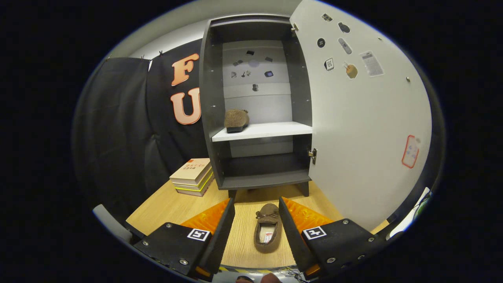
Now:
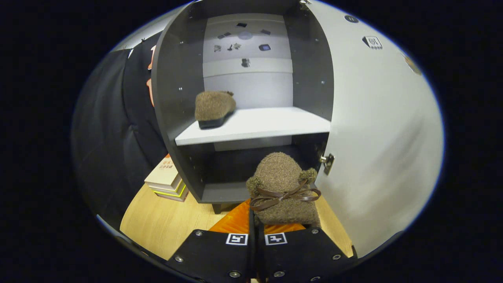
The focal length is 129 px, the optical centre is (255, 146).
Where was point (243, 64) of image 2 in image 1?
[254, 89]
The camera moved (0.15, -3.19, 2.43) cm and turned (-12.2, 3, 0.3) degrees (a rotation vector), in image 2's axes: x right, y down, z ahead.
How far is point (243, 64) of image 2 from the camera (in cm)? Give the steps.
Same point in image 1: (254, 89)
Lens distortion: too large to triangulate
Depth ≈ 35.6 cm
